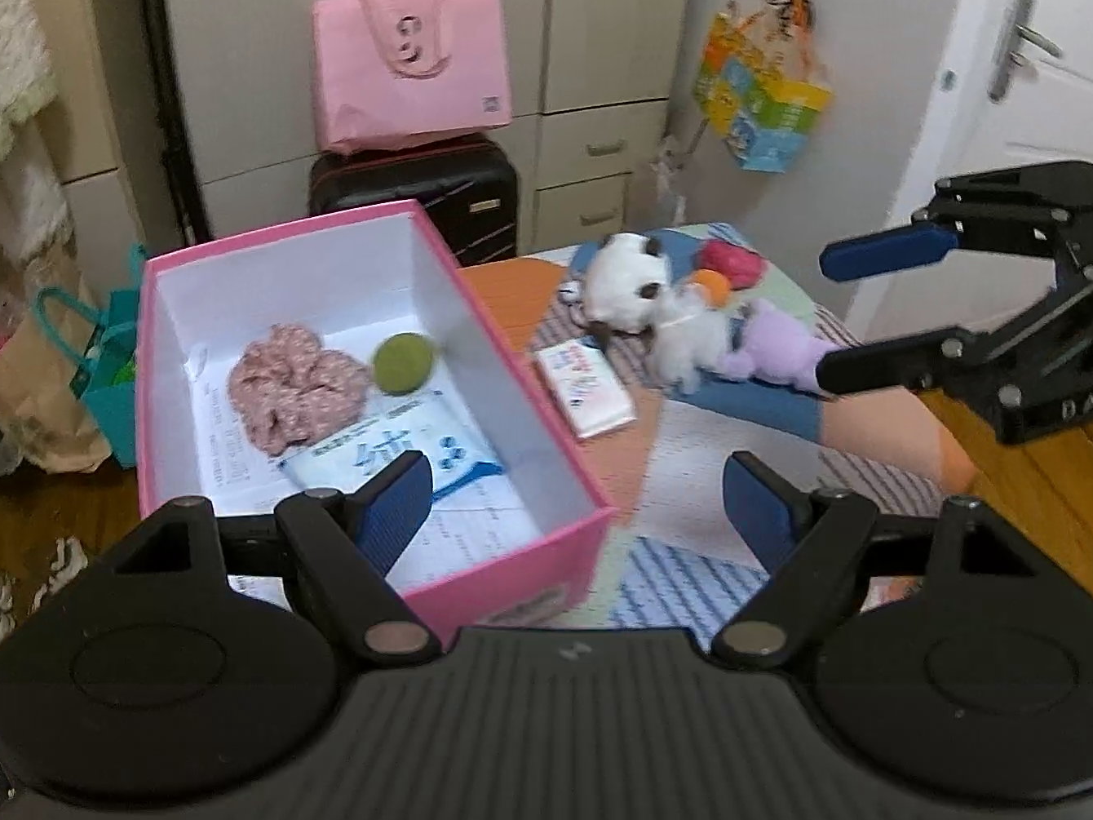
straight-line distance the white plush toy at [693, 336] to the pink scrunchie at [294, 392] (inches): 11.3
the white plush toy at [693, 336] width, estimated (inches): 2.3
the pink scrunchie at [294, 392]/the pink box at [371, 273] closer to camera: pink scrunchie
